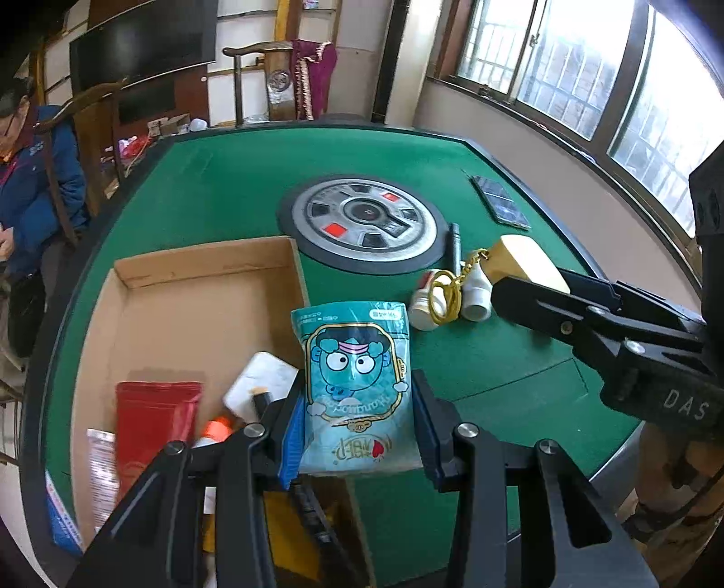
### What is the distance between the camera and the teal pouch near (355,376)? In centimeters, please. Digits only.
10

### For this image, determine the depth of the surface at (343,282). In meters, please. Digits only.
0.28

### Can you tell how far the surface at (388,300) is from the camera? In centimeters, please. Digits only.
27

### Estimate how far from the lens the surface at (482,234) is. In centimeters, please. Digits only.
38

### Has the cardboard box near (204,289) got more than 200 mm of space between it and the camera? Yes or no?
yes

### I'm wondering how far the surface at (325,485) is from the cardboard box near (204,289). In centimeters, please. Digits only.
21

